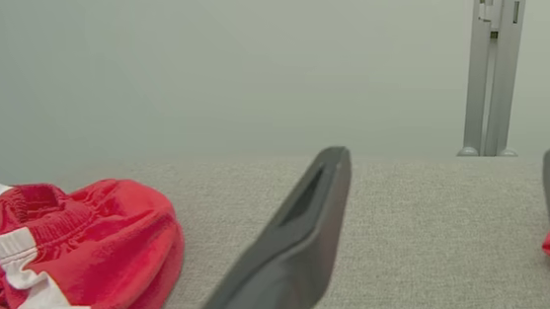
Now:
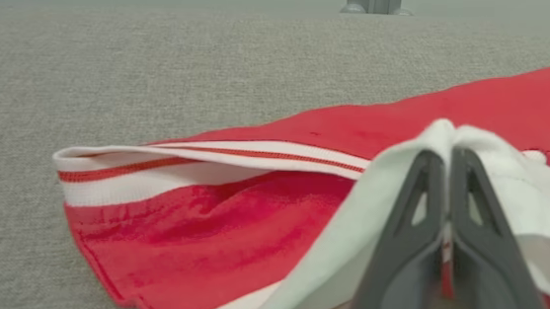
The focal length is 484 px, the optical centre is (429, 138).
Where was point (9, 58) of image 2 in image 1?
[271, 188]
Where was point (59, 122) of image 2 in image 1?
hidden
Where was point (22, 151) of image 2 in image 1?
hidden
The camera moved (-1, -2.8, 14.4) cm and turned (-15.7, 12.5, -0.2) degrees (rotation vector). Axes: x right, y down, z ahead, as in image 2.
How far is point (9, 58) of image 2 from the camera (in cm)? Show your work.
Match in image 1: (271, 188)
Lens distortion: too large to triangulate
Depth by eye ≈ 25.7 cm
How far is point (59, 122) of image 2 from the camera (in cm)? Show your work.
Match in image 1: hidden, so can't triangulate
Depth by eye ≈ 22.0 cm
